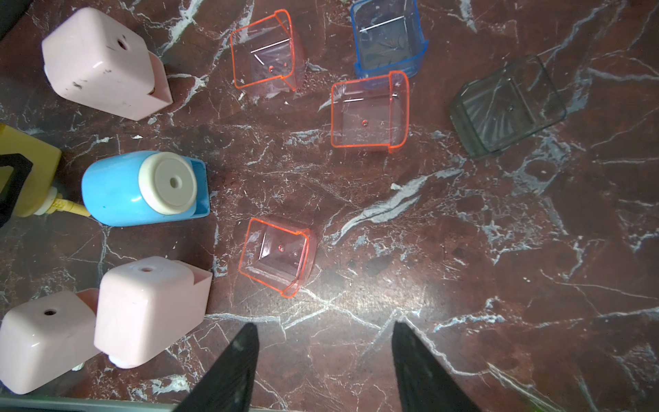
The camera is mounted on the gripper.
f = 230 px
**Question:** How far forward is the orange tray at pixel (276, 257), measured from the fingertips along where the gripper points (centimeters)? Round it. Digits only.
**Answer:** 13

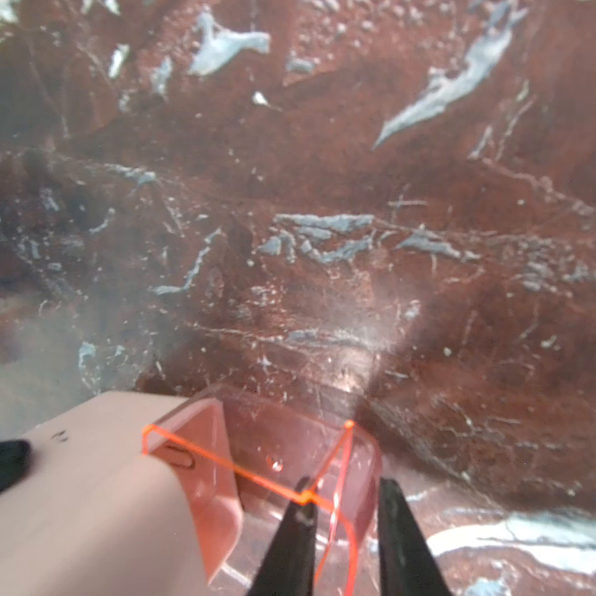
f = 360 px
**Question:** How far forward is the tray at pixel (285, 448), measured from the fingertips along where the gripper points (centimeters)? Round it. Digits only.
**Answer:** 2

